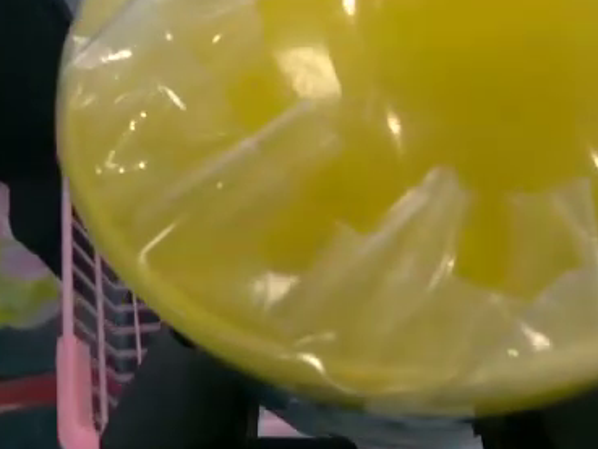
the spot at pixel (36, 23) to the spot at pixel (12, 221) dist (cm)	19.1
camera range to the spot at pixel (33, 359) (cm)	57.0
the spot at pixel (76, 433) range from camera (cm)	33.5
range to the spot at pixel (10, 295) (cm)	50.4
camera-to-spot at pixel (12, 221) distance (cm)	45.1
